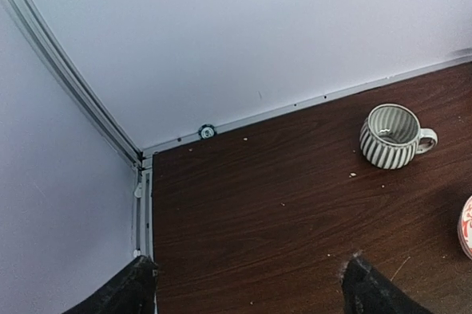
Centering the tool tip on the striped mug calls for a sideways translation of 223 mm to the right.
